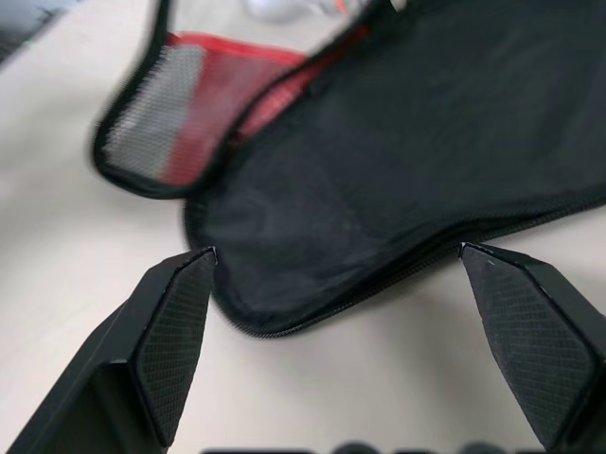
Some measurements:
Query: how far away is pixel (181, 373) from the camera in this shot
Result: 7.6 cm
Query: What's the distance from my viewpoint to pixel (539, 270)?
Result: 7.7 cm
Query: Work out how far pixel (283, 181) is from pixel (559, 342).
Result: 15.3 cm
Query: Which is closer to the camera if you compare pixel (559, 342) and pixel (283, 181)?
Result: pixel (559, 342)
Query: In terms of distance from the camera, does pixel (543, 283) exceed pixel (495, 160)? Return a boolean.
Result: false
